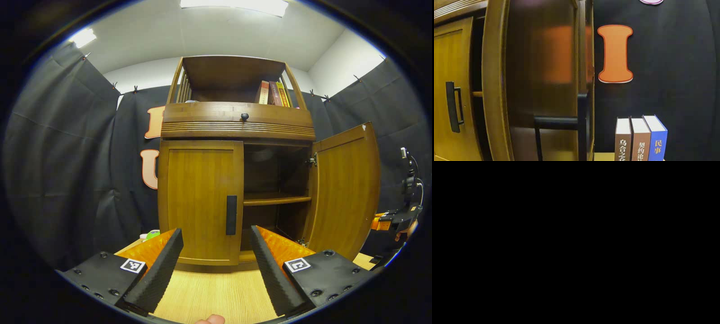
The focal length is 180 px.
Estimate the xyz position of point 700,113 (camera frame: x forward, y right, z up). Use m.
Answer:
(0.765, 0.647, -0.190)

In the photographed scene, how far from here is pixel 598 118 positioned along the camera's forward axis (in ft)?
2.752

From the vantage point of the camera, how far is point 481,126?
44.4 cm

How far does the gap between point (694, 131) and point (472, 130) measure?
3.254 feet

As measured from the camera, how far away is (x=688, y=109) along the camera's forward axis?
77.7 centimetres

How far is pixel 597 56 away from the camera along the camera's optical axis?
827 mm

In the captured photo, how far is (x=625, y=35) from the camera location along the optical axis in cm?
81.3

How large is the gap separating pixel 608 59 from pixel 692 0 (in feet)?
2.156

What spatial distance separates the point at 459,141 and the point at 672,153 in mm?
967

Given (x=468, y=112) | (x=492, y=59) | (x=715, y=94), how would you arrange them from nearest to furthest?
1. (x=492, y=59)
2. (x=468, y=112)
3. (x=715, y=94)

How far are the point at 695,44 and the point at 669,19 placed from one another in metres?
0.205

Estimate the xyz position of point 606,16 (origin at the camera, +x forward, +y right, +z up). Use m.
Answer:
(0.827, 0.143, 0.360)

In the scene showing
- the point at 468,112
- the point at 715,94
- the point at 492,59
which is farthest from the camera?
the point at 715,94

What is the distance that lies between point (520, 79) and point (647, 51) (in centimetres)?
79.1

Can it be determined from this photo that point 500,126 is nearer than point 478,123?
Yes

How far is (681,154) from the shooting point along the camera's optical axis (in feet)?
2.554

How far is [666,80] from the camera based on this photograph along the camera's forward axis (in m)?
0.794

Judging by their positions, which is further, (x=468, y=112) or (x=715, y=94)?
(x=715, y=94)

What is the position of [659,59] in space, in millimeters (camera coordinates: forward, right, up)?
(799, 401, 119)

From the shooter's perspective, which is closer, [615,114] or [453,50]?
[453,50]

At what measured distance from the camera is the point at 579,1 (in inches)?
13.92

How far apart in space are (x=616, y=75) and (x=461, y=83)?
0.643 metres

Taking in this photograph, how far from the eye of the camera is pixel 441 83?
41.7cm
